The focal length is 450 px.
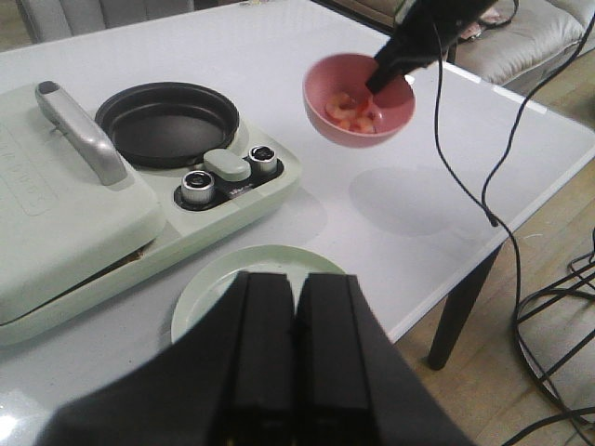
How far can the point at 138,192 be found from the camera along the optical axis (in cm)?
40.5

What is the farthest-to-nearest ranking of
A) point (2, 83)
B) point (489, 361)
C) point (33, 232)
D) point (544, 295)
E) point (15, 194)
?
1. point (544, 295)
2. point (489, 361)
3. point (2, 83)
4. point (15, 194)
5. point (33, 232)

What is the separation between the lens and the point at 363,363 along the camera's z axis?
79mm

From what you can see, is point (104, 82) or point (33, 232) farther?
point (104, 82)

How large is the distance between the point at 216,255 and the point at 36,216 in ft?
0.59

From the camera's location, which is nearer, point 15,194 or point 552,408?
point 15,194

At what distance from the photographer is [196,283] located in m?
0.45

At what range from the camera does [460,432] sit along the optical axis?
0.07m

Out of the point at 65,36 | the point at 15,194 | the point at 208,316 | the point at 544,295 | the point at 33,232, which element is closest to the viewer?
the point at 208,316

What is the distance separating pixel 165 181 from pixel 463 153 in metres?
0.44

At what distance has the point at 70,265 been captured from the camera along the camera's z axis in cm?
36.4

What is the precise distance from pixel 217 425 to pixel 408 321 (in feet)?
1.39

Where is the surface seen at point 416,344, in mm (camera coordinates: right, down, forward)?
(348, 419, 1354)

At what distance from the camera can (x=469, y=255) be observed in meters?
0.54

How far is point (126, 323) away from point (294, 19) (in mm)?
831

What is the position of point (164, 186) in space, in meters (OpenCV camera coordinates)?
(-0.143, -0.017, 0.488)

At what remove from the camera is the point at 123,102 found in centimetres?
57.8

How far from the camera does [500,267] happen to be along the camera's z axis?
161.7cm

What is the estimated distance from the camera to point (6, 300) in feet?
1.12

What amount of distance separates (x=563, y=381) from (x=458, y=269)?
3.500 ft

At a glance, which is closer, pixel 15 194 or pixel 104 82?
pixel 15 194

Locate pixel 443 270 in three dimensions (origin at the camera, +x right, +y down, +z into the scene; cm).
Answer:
(16.4, 7.7, 51.5)

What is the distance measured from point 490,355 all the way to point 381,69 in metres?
1.14
